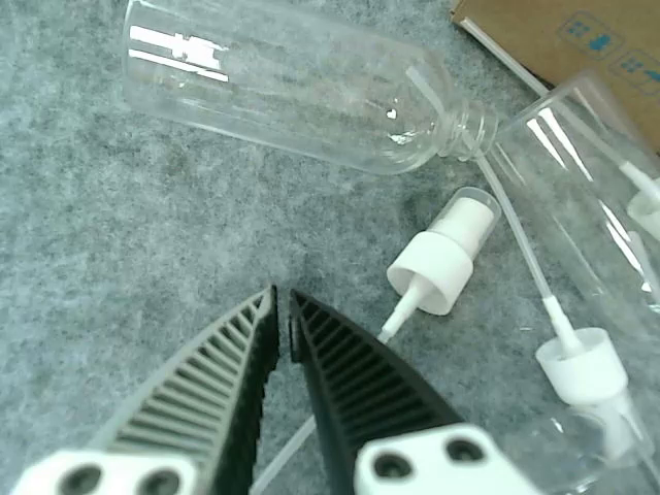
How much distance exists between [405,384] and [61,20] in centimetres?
17.8

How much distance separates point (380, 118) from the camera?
18.3 cm

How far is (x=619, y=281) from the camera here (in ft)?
0.536

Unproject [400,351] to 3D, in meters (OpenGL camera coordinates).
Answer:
(0.025, -0.034, -0.158)

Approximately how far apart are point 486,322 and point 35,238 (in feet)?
0.504

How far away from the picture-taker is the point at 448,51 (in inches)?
7.78

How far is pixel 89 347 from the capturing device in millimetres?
143

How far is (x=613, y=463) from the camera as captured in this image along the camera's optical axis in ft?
0.502

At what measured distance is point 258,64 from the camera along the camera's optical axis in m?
0.181

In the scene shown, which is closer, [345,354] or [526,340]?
[345,354]

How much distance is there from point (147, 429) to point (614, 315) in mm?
157

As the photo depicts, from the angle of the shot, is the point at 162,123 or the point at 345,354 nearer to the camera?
the point at 345,354

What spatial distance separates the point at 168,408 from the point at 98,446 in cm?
1.4

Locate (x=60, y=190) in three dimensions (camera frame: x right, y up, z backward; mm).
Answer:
(-89, 20, -155)

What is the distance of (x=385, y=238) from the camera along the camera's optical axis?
16.9cm

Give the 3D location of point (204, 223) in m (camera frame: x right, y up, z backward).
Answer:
(-0.042, 0.009, -0.159)

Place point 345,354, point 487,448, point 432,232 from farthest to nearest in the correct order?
point 432,232
point 345,354
point 487,448

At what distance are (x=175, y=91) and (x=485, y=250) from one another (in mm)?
129

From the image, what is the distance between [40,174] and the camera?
15.5 centimetres

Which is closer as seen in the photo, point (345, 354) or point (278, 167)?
point (345, 354)

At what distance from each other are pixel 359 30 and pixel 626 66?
0.327ft

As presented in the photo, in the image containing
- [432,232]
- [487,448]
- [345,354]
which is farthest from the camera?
[432,232]

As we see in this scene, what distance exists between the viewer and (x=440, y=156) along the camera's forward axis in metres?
0.182
